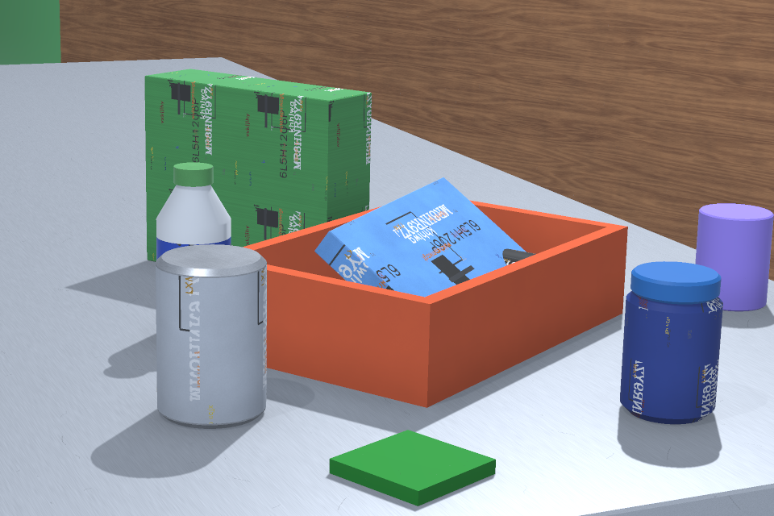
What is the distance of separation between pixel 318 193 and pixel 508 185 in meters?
0.535

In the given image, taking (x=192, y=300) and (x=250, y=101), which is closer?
(x=192, y=300)

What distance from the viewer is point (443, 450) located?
105.1 centimetres

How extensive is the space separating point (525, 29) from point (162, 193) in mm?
3795

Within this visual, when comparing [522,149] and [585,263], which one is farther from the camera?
[522,149]

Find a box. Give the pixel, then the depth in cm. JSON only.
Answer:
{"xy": [259, 149], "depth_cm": 142.8}

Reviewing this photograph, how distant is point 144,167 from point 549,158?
3370mm

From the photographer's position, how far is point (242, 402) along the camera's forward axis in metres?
1.106

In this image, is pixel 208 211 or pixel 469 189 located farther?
pixel 469 189

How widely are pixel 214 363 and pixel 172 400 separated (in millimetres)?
41

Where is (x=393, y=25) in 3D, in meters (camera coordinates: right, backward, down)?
(0.023, -5.524, -0.772)

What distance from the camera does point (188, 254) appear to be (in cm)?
111.5

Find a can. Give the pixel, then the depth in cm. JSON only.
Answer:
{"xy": [211, 335], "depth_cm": 108.6}

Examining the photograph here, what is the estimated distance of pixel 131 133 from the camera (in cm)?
215.8

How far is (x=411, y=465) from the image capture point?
102.5 cm

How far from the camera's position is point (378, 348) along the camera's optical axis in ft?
3.842

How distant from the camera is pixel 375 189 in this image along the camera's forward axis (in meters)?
1.854

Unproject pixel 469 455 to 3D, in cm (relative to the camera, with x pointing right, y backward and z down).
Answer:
(5.2, -104.3, 12.4)

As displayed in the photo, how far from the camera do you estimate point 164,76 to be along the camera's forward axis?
1487 mm
